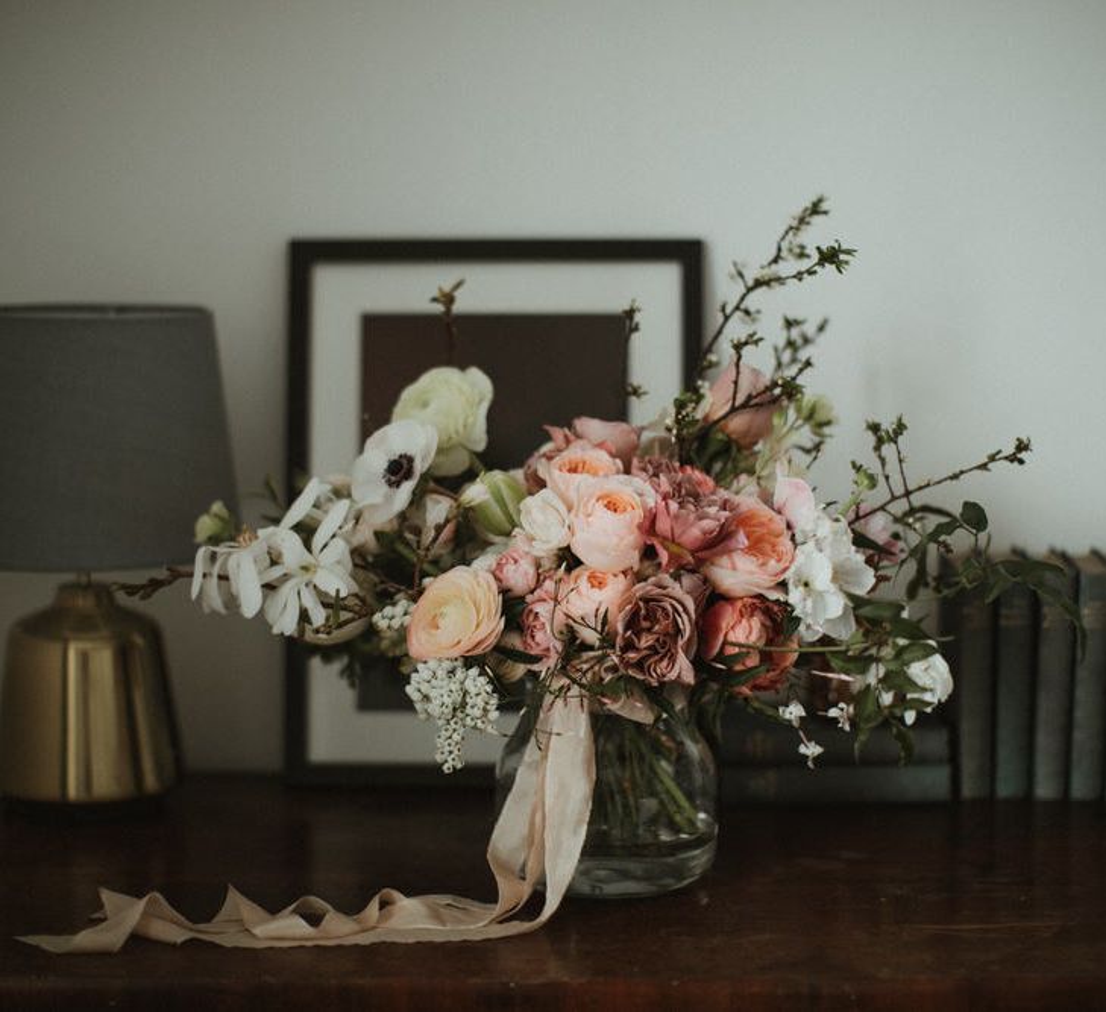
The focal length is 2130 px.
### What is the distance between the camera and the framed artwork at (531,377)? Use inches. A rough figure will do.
64 in.

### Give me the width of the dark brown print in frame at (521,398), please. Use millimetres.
212 mm.

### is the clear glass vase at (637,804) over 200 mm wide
Nope.

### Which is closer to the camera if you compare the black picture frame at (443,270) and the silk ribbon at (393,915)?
The silk ribbon.

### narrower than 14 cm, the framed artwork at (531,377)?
Nope.

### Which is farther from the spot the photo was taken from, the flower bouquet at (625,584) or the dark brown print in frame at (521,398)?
The dark brown print in frame.

